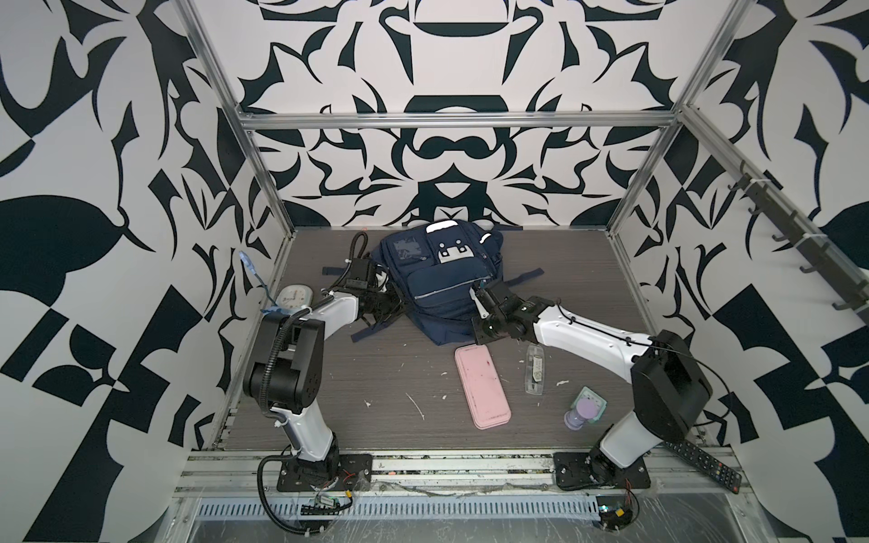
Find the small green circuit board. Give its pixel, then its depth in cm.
(615, 512), 71.7 cm
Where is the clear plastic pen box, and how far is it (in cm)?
(534, 354), 92.8 cm
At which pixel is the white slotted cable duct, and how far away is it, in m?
(540, 505), 0.723 m
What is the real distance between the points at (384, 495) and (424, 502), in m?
0.086
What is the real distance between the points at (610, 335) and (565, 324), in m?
0.074
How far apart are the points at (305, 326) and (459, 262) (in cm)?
62.7
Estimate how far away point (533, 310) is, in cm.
63.5
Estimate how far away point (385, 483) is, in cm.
74.2
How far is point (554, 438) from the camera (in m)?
0.808
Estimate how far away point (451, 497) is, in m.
0.728
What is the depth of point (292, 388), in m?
0.477
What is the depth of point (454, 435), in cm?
81.2
